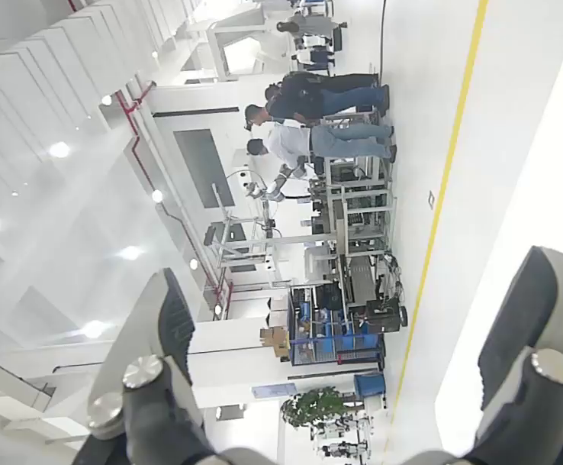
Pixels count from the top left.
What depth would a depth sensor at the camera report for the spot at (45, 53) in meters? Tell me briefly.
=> 3.49 meters, roughly.
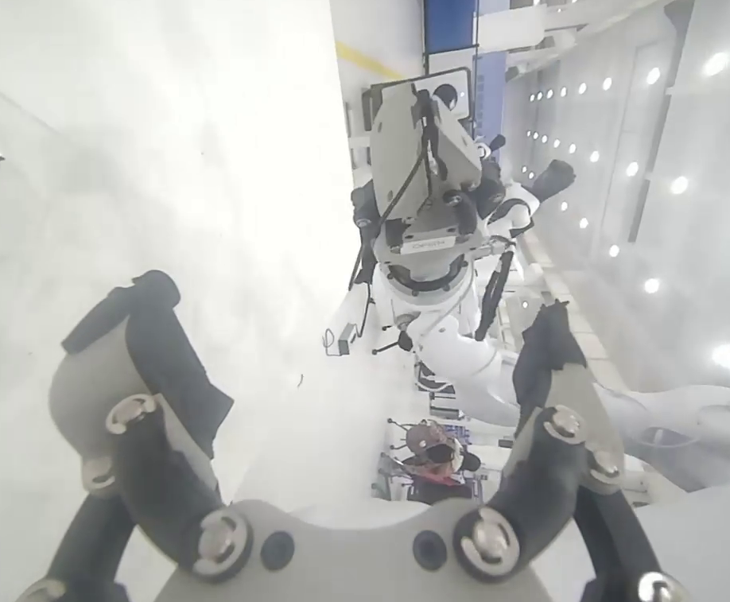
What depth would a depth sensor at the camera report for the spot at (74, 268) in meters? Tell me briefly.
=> 0.20 meters, roughly.
